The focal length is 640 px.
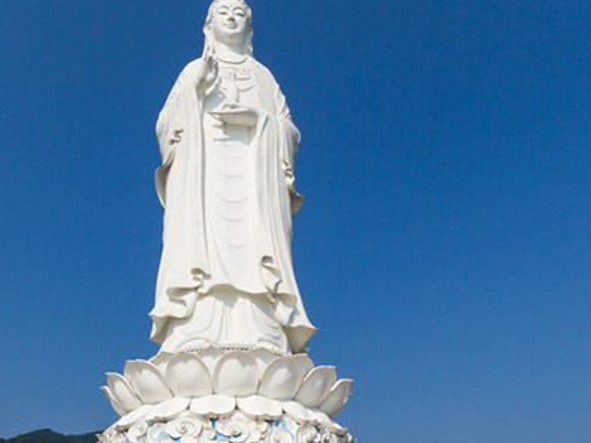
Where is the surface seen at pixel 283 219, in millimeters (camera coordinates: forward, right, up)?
(25225, -543, 52)

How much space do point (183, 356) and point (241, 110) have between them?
1064cm

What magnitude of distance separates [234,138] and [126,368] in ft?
34.6

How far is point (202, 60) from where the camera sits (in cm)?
2573

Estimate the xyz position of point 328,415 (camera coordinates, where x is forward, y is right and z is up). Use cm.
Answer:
(2209, 111, -678)

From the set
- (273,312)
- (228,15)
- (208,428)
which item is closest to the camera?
(208,428)

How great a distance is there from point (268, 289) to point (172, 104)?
886 cm

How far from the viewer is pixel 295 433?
1963 cm

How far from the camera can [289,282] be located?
77.4 feet

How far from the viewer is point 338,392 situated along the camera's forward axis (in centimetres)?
2219

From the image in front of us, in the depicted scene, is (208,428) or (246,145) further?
(246,145)

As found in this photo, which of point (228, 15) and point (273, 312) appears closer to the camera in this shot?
point (273, 312)

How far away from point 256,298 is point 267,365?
3.15m

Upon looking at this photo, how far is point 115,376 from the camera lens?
21.7 metres

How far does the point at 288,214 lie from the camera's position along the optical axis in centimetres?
2572

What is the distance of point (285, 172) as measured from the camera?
26233 millimetres

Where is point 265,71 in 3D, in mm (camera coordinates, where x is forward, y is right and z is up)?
(28267, -1395, 6383)

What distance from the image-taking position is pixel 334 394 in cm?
2202

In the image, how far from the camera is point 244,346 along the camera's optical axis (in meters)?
21.3

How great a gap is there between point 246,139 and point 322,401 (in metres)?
11.1

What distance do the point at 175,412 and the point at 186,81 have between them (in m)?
13.1

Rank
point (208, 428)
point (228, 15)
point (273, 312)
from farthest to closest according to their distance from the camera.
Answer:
1. point (228, 15)
2. point (273, 312)
3. point (208, 428)

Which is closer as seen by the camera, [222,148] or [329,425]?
[329,425]
